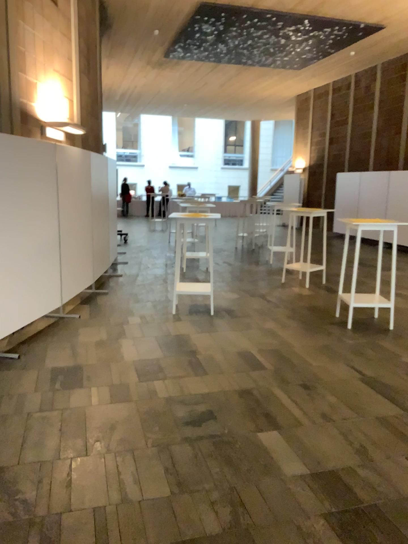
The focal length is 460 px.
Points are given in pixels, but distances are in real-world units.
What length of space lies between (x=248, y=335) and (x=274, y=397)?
136 centimetres

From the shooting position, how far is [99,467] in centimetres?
252

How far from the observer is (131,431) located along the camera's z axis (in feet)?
9.45

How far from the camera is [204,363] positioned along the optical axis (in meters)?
3.98

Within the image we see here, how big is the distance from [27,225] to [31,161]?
64cm

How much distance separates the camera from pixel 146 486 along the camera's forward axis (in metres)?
2.37

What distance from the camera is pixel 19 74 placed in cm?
460

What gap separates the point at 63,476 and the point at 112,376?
1269 millimetres

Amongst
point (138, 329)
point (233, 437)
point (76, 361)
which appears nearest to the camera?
point (233, 437)

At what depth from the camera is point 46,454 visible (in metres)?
2.63

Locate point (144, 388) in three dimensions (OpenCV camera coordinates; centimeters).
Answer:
(-46, 90, 347)

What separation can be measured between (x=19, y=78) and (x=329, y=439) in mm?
4357

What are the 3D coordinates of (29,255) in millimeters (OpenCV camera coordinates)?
(-1738, -153, 4535)

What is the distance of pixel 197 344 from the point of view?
4434 mm

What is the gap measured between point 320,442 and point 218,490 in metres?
0.79

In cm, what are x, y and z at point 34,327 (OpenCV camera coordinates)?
(-173, 58, 462)

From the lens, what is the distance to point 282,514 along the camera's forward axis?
86.4 inches

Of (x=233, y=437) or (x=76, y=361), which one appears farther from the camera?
(x=76, y=361)

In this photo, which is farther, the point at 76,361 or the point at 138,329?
the point at 138,329

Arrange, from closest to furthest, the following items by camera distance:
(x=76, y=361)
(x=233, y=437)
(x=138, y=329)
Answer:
1. (x=233, y=437)
2. (x=76, y=361)
3. (x=138, y=329)

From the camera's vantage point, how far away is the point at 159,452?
2.66 metres

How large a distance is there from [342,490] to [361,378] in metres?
1.50
